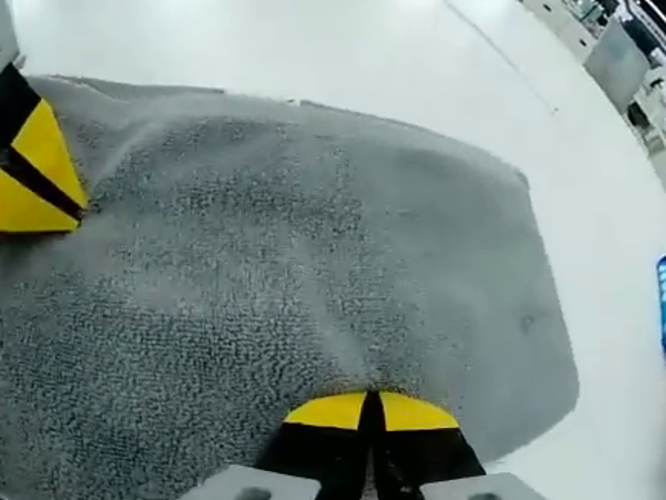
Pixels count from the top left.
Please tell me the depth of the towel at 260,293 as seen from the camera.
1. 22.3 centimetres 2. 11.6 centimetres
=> 2.
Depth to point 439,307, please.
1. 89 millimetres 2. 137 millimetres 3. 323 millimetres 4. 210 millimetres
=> 2.
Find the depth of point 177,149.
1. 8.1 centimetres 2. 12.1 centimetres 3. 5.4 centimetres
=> 2.
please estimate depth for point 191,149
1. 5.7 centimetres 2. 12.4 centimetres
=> 2.
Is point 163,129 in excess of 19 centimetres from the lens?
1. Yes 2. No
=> 2.
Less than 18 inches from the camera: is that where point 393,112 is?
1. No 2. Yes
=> 2.
